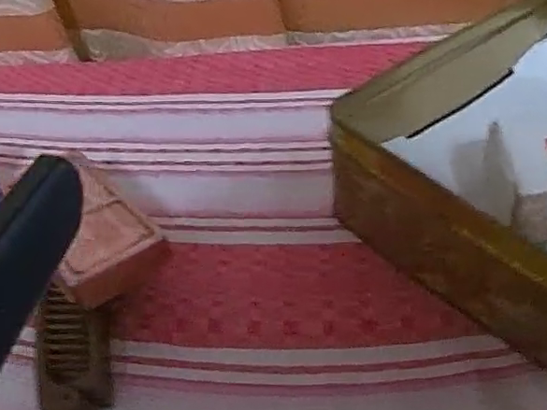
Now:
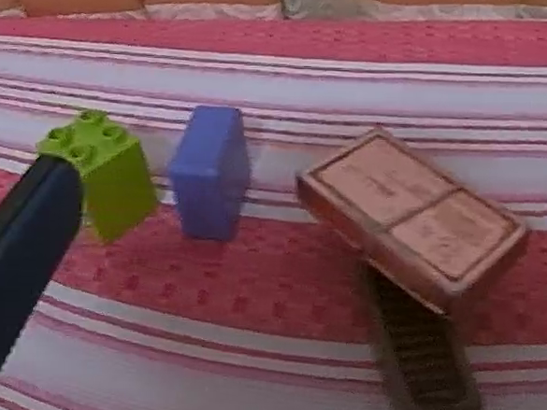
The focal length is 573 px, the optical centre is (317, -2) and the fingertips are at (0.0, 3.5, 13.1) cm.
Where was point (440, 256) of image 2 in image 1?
[78, 254]
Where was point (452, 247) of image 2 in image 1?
[89, 247]
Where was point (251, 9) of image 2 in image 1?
[46, 54]
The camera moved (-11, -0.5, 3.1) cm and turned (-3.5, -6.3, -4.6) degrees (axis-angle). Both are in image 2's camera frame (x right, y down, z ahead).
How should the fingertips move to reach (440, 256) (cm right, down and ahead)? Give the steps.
Match in image 1: (78, 254)
Lens distortion: too large to triangulate
Depth by eye ~ 15.8 cm
Right of the camera ~ 3.7 cm
Down from the camera ~ 7.8 cm
From the fingertips = (right, down, depth) - fingertips = (3.7, 7.8, 15.8) - (0.0, 3.5, 13.1) = (3.7, 4.3, 2.7) cm
Between the fingers? no
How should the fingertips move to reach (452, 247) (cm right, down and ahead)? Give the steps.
Match in image 1: (89, 247)
Lens distortion: too large to triangulate
Depth by eye ~ 16.2 cm
Right of the camera ~ 4.2 cm
Down from the camera ~ 7.7 cm
From the fingertips = (right, down, depth) - fingertips = (4.2, 7.7, 16.2) - (0.0, 3.5, 13.1) = (4.2, 4.2, 3.1) cm
Between the fingers? no
